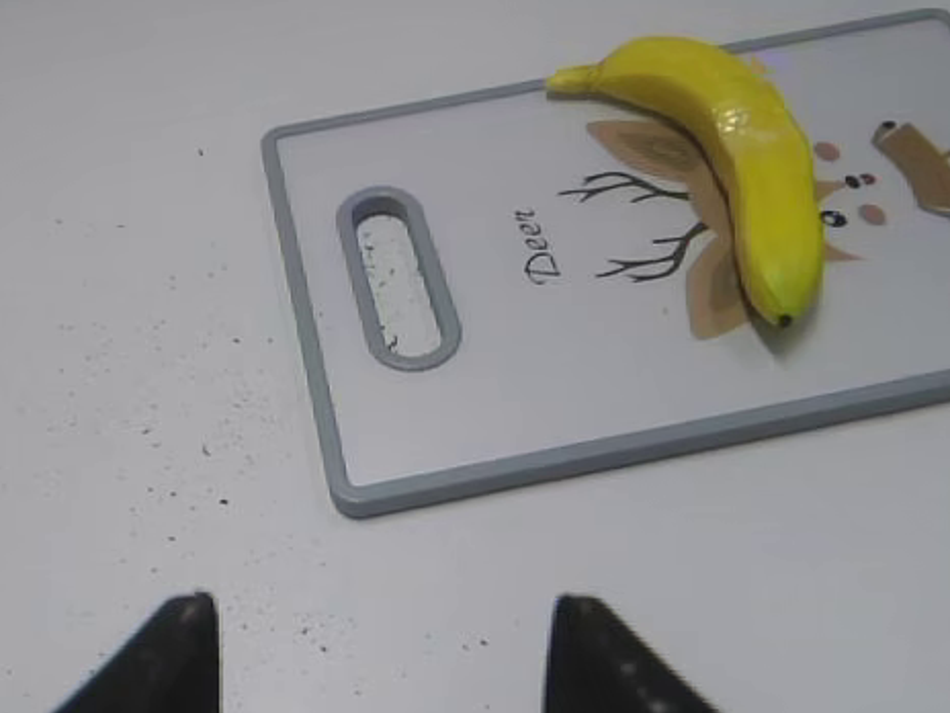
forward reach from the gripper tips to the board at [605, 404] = 25.8 cm
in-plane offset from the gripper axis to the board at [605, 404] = Right 8.8 cm, then down 6.1 cm
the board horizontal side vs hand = Right
